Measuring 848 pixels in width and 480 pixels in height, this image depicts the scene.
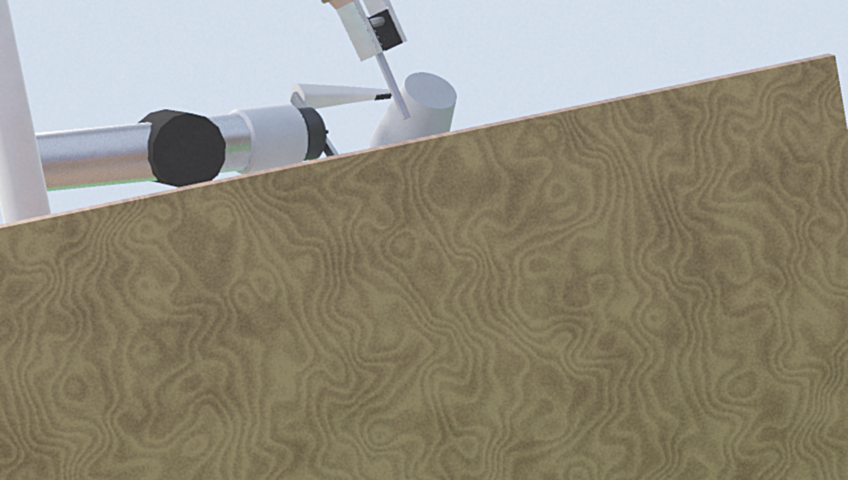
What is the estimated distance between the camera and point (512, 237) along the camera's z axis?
2.544 metres

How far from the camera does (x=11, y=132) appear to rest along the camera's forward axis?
2.858 m

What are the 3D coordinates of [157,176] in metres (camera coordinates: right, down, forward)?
(-0.268, -0.064, 3.227)

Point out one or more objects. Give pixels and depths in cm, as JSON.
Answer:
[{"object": "hex key", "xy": [389, 77], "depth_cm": 262.6}]

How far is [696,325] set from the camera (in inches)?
101.47

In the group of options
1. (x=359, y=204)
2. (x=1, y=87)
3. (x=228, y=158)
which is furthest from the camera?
(x=228, y=158)

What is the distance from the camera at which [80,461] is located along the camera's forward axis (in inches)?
98.89

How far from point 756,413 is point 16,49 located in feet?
2.475

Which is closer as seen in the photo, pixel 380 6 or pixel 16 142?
pixel 380 6

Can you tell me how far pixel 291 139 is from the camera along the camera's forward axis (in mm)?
3292

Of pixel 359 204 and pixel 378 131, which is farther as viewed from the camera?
pixel 378 131

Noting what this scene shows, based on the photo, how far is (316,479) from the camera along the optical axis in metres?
2.544

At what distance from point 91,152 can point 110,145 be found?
2.0 cm

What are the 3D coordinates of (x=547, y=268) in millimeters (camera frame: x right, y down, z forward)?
(98, 23, 2552)

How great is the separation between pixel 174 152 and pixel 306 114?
0.561 feet

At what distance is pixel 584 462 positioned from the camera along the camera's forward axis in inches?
101.47

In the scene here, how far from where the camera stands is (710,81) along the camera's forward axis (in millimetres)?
2553

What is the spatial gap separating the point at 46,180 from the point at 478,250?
79.4 centimetres
